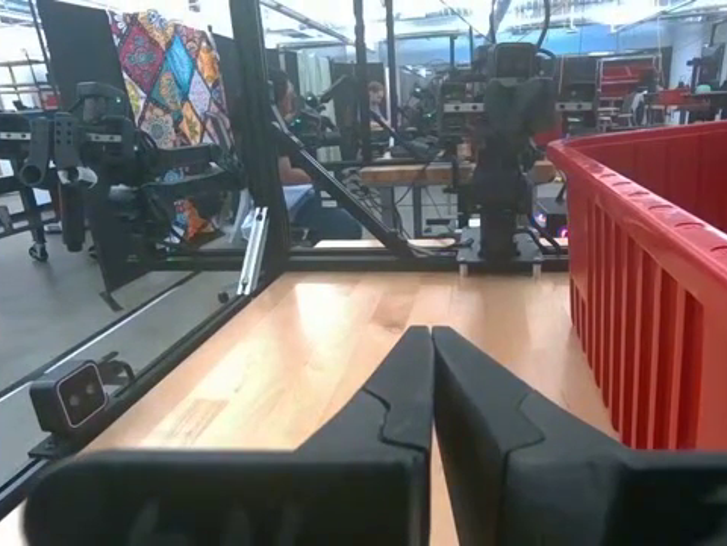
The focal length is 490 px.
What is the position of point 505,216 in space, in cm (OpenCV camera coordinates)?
(21.4, -8.6, 73.4)

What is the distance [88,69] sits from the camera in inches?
104.15

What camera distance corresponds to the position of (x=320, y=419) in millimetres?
432

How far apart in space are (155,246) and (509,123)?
2.190 feet

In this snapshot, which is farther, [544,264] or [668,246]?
[544,264]

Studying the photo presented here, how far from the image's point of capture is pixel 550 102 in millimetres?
555

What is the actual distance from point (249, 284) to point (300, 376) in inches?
11.06

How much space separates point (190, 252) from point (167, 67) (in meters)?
2.893

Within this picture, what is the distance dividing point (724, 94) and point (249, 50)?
18.019ft

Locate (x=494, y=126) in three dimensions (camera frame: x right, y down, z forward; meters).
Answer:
(0.151, -0.168, 0.560)

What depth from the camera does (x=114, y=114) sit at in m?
0.756

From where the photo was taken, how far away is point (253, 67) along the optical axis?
0.740 meters

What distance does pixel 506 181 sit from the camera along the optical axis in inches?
27.40

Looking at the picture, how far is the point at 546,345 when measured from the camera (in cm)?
51.7

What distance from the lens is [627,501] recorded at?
3.7 centimetres

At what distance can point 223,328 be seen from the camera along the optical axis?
25.29 inches

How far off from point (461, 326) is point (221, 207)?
0.592 m

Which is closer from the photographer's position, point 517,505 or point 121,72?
point 517,505

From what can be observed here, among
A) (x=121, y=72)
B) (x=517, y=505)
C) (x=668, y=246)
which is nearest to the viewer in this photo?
(x=517, y=505)

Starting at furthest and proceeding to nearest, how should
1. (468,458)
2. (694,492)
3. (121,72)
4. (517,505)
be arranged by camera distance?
(121,72) → (468,458) → (517,505) → (694,492)

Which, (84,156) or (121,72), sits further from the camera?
(121,72)

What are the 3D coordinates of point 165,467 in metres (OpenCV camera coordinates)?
(-0.014, 0.014, 0.036)

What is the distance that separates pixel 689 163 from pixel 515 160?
219 millimetres
